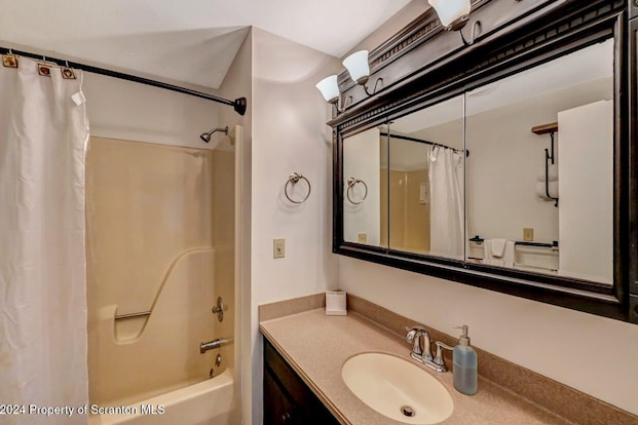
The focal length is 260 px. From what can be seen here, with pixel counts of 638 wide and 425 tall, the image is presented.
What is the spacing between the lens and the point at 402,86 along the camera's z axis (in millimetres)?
1058

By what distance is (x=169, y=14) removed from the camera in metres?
1.25

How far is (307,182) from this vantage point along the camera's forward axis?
59.1 inches

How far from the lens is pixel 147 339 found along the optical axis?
5.76ft

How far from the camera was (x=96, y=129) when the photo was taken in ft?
5.49

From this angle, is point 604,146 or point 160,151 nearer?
point 604,146

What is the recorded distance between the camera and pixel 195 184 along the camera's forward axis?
2.01m

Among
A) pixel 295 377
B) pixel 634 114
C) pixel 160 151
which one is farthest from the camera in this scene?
pixel 160 151

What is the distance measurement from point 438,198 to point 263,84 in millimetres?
1054

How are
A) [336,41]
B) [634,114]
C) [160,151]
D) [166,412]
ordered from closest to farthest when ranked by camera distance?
[634,114] < [166,412] < [336,41] < [160,151]

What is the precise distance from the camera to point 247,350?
1397mm

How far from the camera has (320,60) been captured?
5.14 ft

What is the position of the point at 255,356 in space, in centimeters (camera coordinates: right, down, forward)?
(-34, 76, 136)

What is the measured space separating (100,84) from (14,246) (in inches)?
47.7

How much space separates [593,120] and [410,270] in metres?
0.70

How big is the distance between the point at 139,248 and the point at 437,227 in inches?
75.8

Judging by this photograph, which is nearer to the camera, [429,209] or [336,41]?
[429,209]

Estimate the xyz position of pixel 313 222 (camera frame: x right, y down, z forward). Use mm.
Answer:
(-31, 58, 1538)

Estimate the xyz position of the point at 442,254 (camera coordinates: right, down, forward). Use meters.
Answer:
(0.47, 0.16, 0.98)

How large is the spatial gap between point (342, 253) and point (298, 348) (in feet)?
1.73

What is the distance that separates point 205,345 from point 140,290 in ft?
2.01

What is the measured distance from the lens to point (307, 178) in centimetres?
151

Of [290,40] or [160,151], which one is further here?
[160,151]
